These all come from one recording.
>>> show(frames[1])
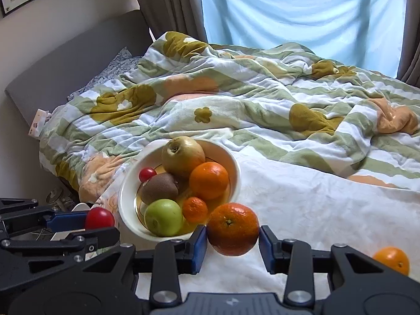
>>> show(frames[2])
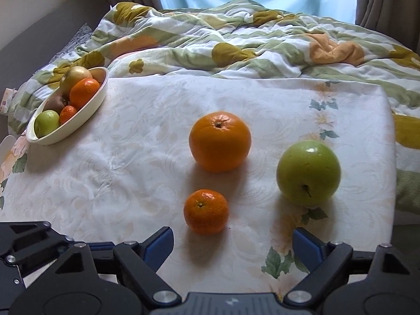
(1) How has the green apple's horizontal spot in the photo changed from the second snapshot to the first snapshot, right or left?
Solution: Left
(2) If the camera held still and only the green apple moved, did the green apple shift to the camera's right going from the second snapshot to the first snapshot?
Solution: No
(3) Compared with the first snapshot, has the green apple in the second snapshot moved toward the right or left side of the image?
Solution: Right
